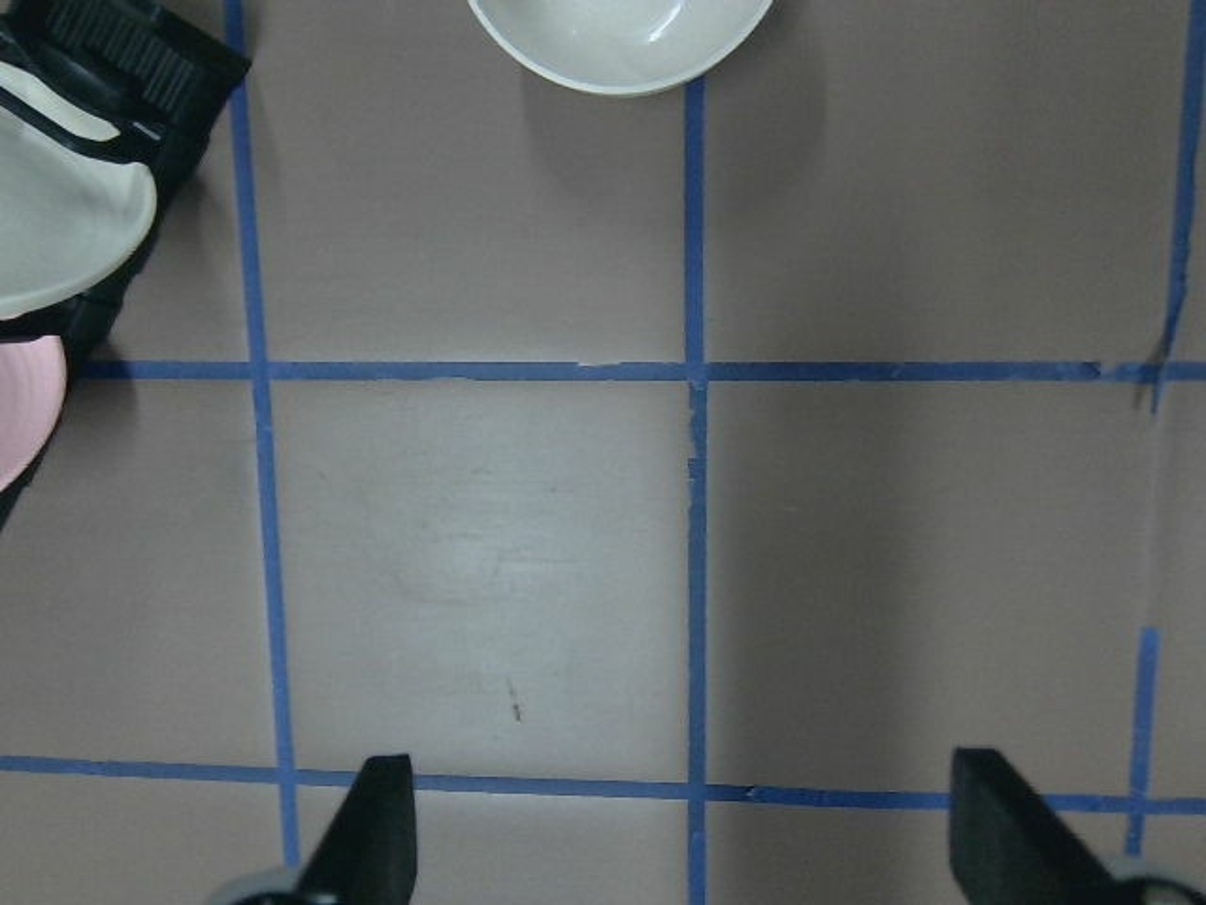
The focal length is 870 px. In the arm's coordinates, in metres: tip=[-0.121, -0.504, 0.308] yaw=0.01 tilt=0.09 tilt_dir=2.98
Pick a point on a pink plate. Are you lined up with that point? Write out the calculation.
Pink plate: pixel (31, 366)
Where the gripper would land: (687, 503)
Error right in the image ≈ -0.336 m
Error up in the image ≈ 0.081 m
Image right, in the arm's axes = (cos(yaw), sin(yaw)) = (cos(0.01), sin(0.01)) = (1.000, 0.010)
Image up, in the arm's axes = (-sin(yaw), cos(yaw)) = (-0.010, 1.000)
Move = error right × image right + error up × image up = -0.336 × (1.000, 0.010) + 0.081 × (-0.010, 1.000) = (-0.337, 0.078) m
New position = tip + move = (-0.121, -0.504) + (-0.337, 0.078) = (-0.458, -0.426) m
Length of the move = √((-0.337)² + 0.078²) = 0.346 m
Lined up (within 0.02 m)? 0.346 ≥ 0.02, so no
